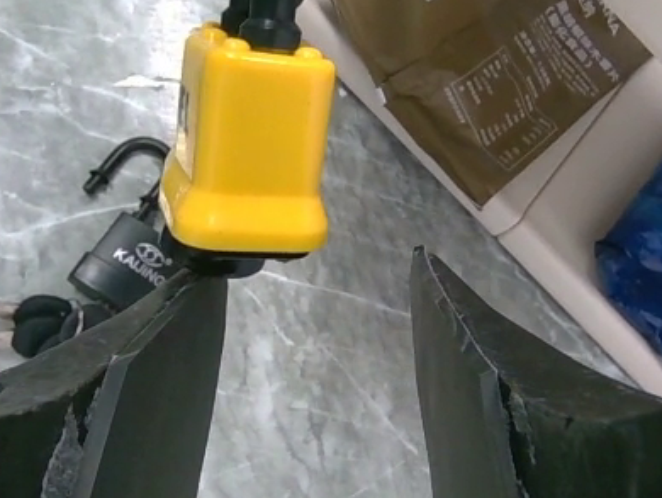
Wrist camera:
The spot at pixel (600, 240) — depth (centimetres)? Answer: 47.9 cm.
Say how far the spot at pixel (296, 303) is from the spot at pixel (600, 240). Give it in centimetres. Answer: 22.5 cm.
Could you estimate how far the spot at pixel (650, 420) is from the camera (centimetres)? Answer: 4.1 cm.
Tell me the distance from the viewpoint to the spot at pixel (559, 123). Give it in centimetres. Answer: 48.1 cm.
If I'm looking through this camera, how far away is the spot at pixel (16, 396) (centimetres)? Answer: 7.3 cm.
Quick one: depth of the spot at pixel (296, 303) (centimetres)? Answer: 43.0 cm.
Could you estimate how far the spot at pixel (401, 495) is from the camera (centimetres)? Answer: 42.9 cm.
